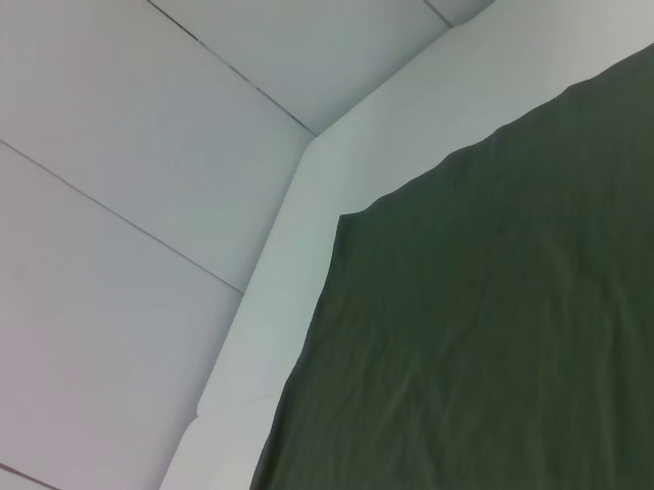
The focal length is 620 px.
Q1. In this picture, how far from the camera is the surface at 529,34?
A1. 73.7 cm

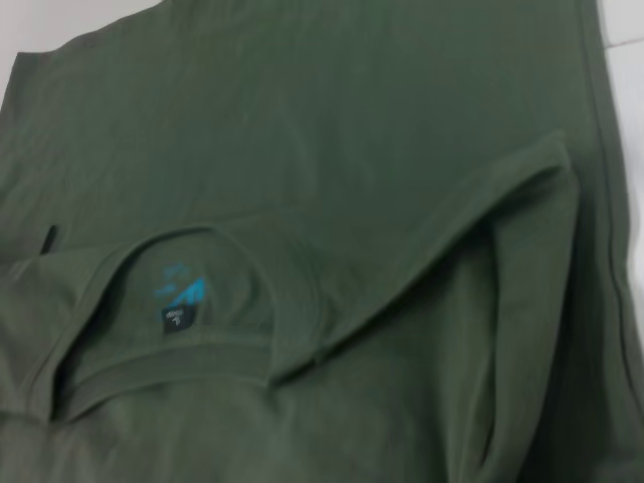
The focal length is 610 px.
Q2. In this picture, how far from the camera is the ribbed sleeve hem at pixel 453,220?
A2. 25.5 cm

